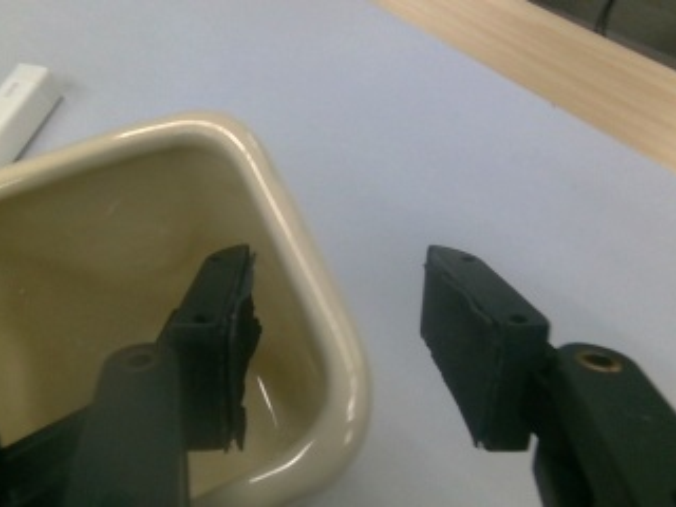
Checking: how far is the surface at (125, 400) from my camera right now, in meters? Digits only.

0.059

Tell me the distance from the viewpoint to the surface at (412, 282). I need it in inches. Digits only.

7.9

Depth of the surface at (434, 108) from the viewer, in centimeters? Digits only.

25.0

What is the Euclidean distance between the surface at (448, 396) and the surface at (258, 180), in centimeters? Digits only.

12.2

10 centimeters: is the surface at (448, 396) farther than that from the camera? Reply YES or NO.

YES

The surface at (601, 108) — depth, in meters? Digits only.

0.285

